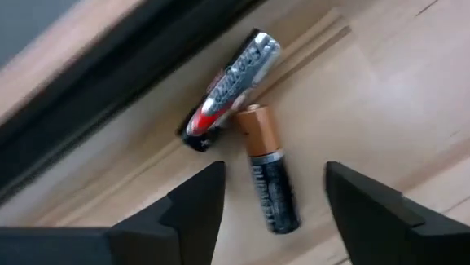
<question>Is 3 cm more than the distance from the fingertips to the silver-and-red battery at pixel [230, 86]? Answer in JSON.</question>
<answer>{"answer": false}</answer>
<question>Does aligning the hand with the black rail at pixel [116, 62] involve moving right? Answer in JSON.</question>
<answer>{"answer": false}</answer>
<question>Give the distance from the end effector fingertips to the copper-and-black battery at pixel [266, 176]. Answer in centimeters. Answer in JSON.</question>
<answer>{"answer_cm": 1.8}</answer>
